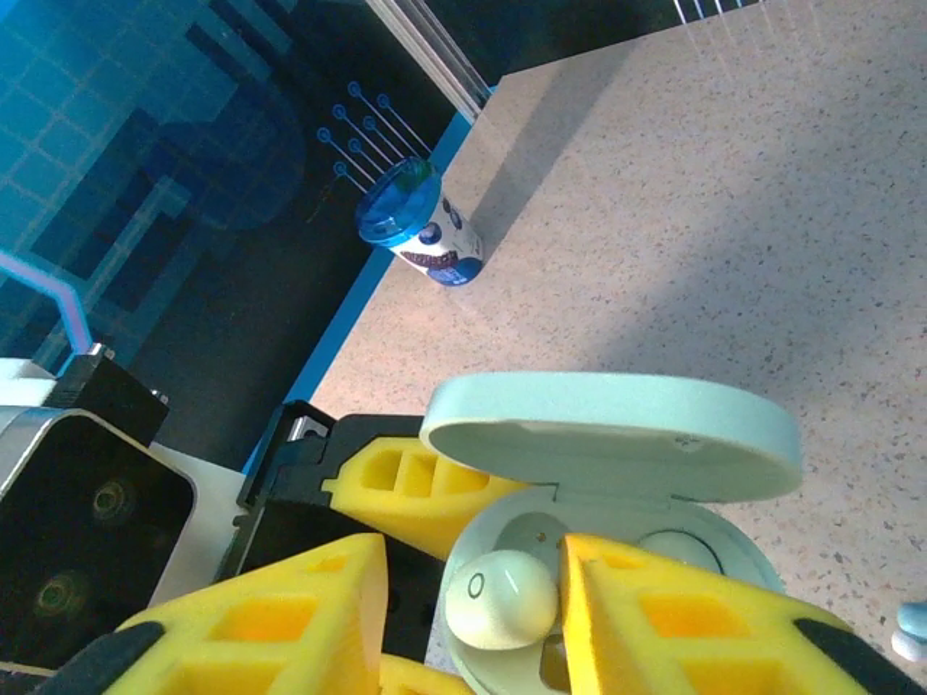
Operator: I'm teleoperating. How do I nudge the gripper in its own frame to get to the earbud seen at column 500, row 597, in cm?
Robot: right by 0.4 centimetres, down by 0.2 centimetres and back by 0.5 centimetres
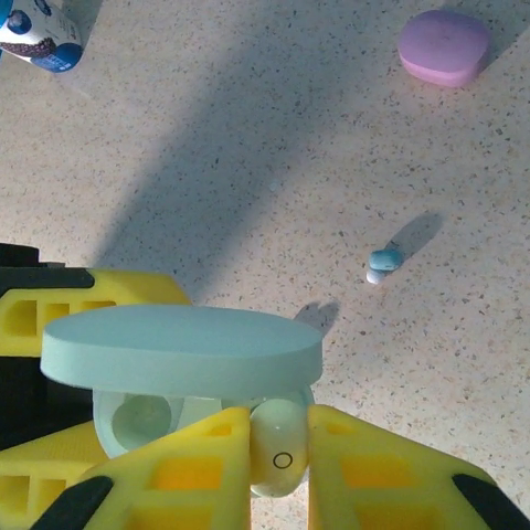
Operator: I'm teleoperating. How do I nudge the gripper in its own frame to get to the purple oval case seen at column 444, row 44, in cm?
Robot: right by 11.0 centimetres, up by 8.0 centimetres and forward by 24.9 centimetres
